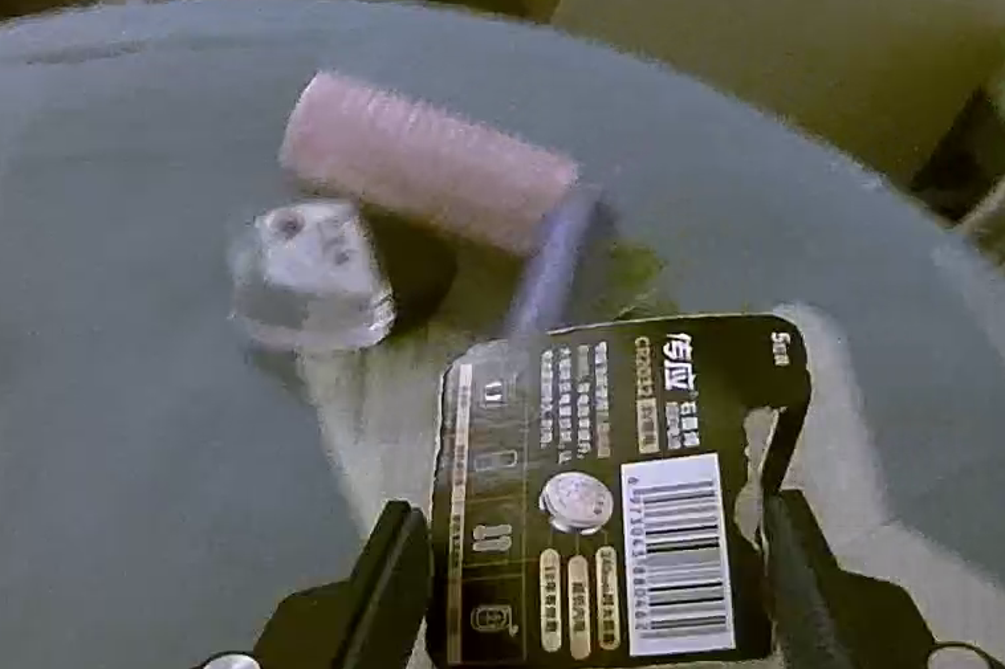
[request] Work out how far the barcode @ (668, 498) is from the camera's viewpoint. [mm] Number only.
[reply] 124
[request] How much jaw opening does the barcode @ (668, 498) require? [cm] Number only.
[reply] 1.5
